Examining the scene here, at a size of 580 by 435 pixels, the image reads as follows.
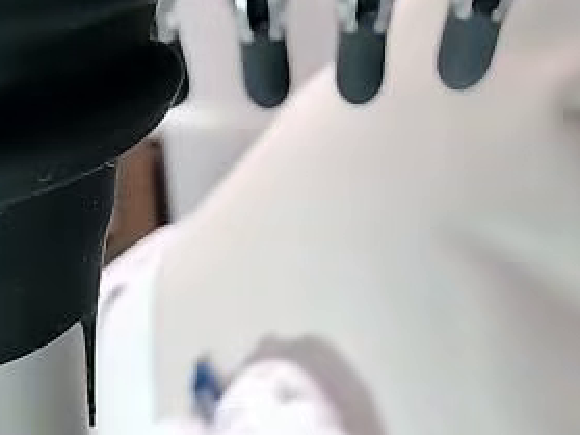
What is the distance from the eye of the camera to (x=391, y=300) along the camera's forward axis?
35.8 centimetres

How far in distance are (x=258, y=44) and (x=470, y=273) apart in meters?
0.221

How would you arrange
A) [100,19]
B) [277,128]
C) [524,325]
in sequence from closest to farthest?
1. [100,19]
2. [524,325]
3. [277,128]

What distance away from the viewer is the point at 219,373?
0.474 metres

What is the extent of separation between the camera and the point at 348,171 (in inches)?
15.71

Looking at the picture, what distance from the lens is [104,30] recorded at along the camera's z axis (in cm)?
6.8

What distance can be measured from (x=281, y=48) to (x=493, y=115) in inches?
8.86

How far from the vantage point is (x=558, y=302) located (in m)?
0.329

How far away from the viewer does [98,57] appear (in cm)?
6.9

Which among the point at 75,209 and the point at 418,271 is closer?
the point at 75,209

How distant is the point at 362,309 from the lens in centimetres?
36.8

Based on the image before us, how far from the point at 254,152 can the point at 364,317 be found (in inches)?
7.27

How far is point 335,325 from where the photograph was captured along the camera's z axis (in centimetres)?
38.0

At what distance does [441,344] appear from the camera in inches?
13.31

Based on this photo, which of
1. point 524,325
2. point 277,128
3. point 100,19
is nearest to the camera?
point 100,19

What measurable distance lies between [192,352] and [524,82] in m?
0.318

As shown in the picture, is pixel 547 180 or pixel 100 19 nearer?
pixel 100 19

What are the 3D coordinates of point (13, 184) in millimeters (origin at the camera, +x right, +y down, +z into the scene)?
(-27, -3, 63)

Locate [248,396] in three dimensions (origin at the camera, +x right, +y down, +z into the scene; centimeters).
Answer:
(-2.6, 11.4, 40.8)

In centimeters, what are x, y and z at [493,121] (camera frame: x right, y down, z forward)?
(10.9, -5.1, 35.6)

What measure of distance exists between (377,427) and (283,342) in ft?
0.291

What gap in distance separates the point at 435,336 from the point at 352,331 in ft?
0.165
